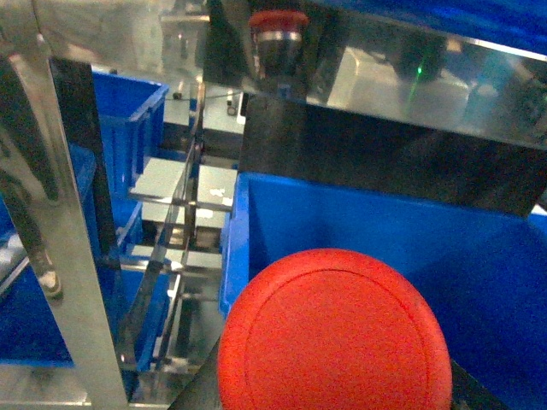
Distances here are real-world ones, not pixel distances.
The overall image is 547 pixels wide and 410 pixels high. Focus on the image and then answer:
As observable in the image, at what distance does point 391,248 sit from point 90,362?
0.434 metres

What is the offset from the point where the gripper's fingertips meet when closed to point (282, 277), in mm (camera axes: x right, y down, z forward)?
(-8, -10, -35)

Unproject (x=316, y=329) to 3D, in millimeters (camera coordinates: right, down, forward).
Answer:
(7, 22, 64)

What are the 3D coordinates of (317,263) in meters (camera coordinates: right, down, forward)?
(0.007, 0.010, 0.066)

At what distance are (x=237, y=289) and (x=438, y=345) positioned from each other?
248 mm

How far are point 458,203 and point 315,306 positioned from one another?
547 mm

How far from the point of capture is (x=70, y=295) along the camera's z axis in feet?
0.729

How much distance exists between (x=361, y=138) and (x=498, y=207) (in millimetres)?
269

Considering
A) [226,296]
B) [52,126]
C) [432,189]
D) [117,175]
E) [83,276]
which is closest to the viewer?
[52,126]

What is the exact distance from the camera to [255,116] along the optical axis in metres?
0.446

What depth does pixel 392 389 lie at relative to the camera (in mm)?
63

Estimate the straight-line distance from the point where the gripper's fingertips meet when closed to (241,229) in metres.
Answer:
0.281

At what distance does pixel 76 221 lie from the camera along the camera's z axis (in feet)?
0.594

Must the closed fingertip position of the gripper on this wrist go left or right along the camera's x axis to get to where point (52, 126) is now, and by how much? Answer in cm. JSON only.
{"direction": "left", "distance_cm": 10.8}

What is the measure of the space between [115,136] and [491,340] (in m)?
0.726

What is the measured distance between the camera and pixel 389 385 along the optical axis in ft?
0.206

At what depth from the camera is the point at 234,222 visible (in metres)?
0.382

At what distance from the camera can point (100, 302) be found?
0.231 metres

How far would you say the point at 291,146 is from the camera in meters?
0.468

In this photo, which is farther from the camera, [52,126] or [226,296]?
[226,296]

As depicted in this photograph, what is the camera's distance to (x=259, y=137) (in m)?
0.459

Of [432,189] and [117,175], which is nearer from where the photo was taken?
[432,189]

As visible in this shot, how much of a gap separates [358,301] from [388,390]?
0.017m

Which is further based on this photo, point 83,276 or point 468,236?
point 468,236

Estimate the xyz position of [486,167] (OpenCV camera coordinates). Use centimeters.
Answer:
(30.5, -6.7, 50.9)

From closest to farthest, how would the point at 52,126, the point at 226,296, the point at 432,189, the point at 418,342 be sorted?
1. the point at 418,342
2. the point at 52,126
3. the point at 226,296
4. the point at 432,189

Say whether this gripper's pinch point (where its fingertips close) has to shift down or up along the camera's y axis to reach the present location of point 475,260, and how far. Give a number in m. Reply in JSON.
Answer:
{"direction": "down", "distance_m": 0.058}
